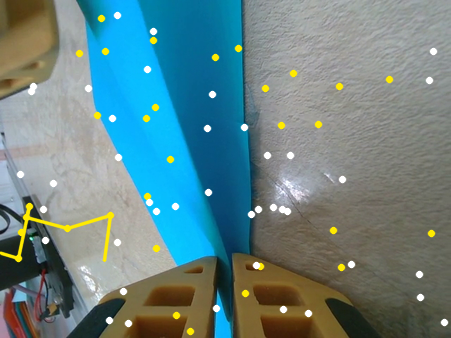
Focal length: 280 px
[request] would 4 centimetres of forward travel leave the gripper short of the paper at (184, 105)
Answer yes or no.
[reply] No
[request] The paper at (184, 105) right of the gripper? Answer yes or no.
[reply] No
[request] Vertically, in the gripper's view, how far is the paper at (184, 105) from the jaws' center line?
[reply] 5.1 centimetres up
